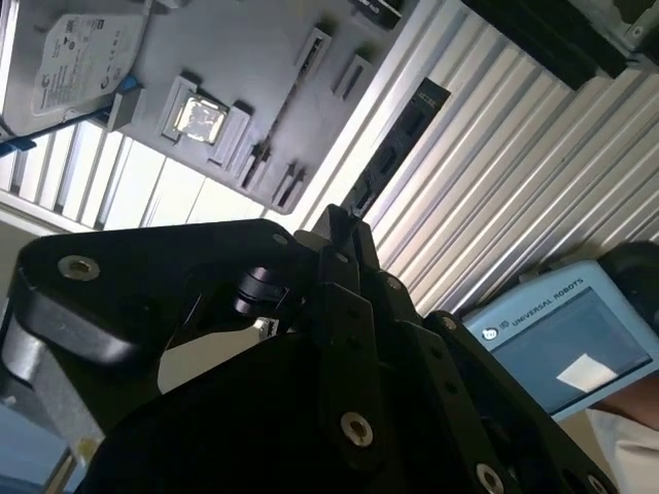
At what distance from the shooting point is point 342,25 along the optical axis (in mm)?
312

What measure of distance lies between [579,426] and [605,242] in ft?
1.099

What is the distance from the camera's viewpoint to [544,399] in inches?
19.57

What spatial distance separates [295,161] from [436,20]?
160mm

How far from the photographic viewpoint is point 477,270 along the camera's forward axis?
0.436 m

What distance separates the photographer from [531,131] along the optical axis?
360mm

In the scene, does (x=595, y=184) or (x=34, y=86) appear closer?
(x=34, y=86)

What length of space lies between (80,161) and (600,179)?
48.9cm

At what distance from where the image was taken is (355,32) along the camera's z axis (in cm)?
31.5

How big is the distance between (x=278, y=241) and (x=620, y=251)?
44.5 centimetres

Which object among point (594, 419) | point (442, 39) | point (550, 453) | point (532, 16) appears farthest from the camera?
point (594, 419)

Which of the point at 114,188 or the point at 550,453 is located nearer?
the point at 550,453

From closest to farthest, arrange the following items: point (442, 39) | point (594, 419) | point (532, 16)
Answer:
1. point (532, 16)
2. point (442, 39)
3. point (594, 419)

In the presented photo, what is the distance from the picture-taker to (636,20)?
0.172 metres

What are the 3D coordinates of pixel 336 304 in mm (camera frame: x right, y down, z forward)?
(2, 13, 91)

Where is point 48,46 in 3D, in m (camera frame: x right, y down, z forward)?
(-0.148, -0.106, 0.213)

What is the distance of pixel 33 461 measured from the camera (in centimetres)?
183.4

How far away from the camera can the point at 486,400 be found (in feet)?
0.313

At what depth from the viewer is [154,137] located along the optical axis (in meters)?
0.354

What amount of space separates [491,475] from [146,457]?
2.01 inches

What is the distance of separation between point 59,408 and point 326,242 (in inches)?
3.29

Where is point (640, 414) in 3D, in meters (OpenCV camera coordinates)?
(0.426, 0.230, 0.551)

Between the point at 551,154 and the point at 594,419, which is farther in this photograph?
the point at 594,419
